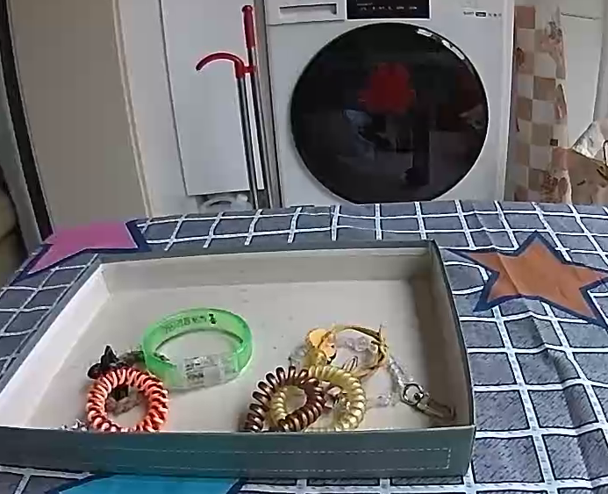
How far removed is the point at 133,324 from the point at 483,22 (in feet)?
3.811

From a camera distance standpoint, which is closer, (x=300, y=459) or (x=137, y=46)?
(x=300, y=459)

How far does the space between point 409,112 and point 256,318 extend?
104.6cm

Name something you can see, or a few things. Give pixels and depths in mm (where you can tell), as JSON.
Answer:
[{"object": "clasp", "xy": [416, 395], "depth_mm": 299}, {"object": "shallow grey-green tray", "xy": [228, 452], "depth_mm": 253}, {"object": "green bangle", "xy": [199, 345]}, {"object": "orange coil hair tie", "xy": [128, 399]}]

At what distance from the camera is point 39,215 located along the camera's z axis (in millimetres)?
1205

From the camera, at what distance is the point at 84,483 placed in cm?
26.9

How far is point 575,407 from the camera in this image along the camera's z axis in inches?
10.94

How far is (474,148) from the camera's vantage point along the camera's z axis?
134.9 centimetres

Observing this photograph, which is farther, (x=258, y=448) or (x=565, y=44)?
(x=565, y=44)

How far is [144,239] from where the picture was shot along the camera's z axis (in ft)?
1.874

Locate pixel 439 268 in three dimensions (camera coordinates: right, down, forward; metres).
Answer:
(0.098, 0.015, 0.387)

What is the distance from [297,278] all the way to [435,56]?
3.317 ft

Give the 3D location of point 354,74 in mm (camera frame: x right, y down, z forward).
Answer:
(113, -434, 1295)

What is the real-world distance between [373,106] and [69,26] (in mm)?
745

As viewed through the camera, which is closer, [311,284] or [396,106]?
[311,284]

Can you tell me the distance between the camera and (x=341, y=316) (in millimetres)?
391

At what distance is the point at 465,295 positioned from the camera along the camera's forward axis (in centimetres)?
40.9

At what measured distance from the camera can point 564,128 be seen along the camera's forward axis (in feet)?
4.466
